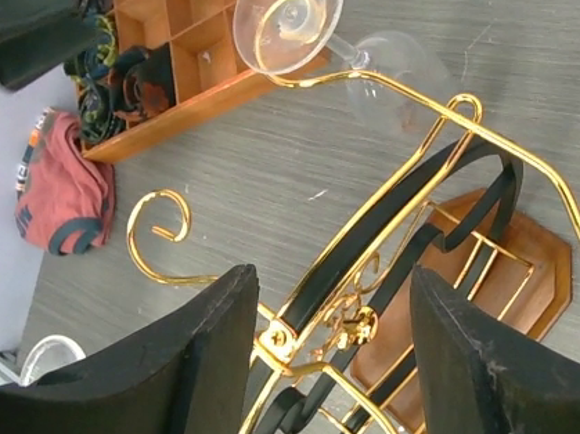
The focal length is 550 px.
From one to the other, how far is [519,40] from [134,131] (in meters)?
0.433

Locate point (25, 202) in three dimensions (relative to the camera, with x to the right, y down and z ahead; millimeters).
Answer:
(-361, -20, 778)

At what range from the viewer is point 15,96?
79.1 centimetres

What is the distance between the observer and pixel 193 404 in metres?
0.086

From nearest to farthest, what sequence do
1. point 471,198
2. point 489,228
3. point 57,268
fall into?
point 489,228 < point 471,198 < point 57,268

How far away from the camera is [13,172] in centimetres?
82.5

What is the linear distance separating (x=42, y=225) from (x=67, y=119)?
148 millimetres

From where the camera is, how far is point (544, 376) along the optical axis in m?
0.070

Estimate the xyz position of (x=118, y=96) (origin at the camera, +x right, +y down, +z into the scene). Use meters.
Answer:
(-0.199, -0.142, 0.654)

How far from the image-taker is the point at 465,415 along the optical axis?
82mm

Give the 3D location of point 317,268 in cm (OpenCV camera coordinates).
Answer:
(1.2, 2.2, 22.9)

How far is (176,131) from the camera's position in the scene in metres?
0.681

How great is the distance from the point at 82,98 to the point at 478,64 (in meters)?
0.481

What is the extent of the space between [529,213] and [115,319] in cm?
52.6

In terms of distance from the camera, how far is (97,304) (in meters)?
0.746

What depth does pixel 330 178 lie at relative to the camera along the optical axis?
55.9cm

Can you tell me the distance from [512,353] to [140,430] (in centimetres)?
5.5

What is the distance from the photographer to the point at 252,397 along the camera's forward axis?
0.755 ft

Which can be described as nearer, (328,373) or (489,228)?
(328,373)

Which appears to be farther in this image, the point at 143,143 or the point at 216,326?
the point at 143,143

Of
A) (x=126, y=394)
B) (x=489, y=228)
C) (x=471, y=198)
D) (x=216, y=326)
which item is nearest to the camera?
(x=126, y=394)

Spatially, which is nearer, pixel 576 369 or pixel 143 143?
pixel 576 369

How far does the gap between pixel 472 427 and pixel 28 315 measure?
0.866 metres
